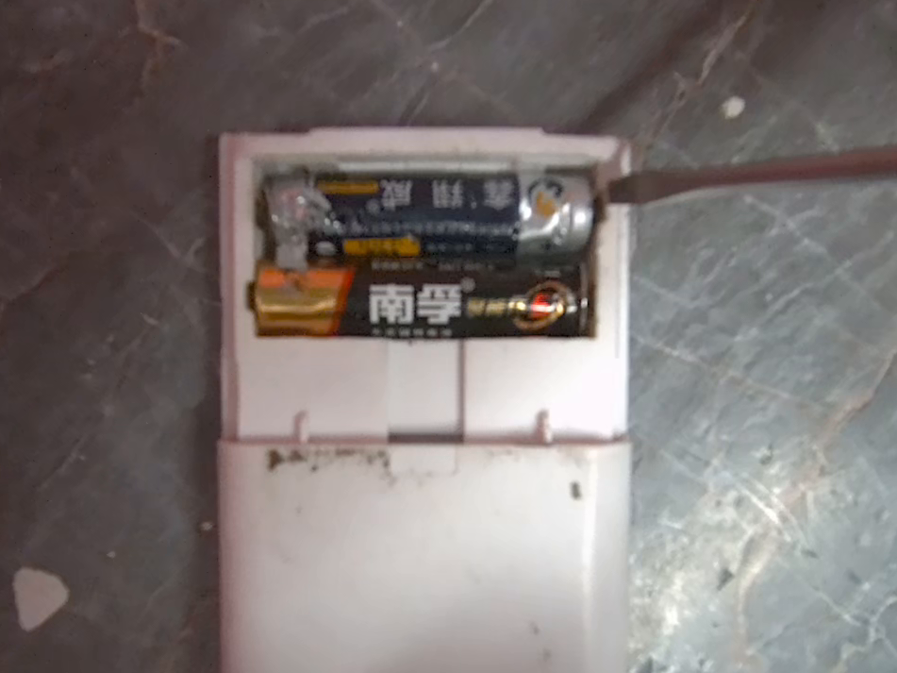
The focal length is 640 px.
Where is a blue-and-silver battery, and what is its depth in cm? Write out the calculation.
Pixel: (352, 216)
Endpoints: (268, 221), (596, 216)
Size in the image = sqrt((596 - 268)^2 + (221 - 216)^2) = 328 px
Actual size: about 4.3 cm
Depth = focal length * actual size / size in the image = 640 * 4.3 / 328 = 8.4 cm
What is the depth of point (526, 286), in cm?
8.4
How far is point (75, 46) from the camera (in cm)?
9.4
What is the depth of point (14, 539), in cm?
9.7
